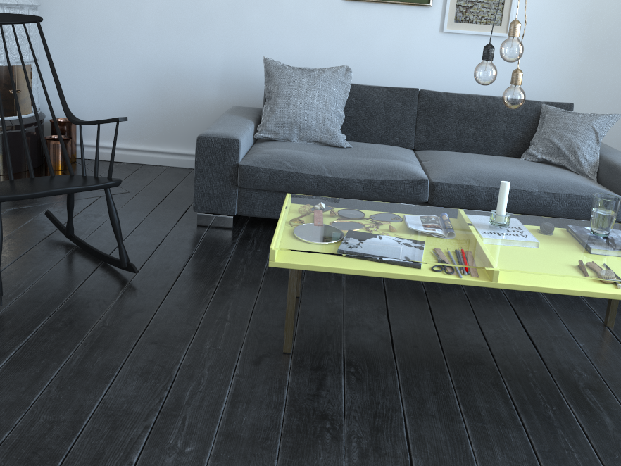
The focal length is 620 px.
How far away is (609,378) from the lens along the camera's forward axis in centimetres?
216

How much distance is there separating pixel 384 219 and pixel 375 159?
27.5 feet

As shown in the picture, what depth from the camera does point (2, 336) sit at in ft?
6.90

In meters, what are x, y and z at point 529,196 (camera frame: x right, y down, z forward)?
(1.07, -0.18, 3.03)

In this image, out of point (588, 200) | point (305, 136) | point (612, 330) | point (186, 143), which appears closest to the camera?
point (612, 330)

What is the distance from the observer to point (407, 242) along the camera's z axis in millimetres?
11256

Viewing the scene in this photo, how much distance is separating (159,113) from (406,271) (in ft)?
9.01

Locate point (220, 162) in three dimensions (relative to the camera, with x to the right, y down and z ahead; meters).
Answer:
(-0.45, -0.35, 3.08)

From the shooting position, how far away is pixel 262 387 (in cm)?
195

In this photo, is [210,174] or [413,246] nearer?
[210,174]

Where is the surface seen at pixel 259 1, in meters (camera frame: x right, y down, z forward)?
(-0.33, -1.50, 3.89)

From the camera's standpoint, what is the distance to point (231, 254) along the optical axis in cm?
292

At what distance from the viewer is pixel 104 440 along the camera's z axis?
168cm

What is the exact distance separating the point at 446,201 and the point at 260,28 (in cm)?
179

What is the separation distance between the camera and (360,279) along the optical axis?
2.75 metres

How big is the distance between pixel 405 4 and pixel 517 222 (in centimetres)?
810

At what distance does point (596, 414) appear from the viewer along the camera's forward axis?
6.44 feet

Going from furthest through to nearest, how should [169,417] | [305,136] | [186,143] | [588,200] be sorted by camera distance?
[186,143] > [305,136] > [588,200] > [169,417]

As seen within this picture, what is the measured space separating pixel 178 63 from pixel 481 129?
6.63 ft

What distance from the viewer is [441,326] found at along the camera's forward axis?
2.41 m

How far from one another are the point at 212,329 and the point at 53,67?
1.43 meters

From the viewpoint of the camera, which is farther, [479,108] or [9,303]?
[479,108]

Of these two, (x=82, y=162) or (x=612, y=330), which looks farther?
(x=82, y=162)
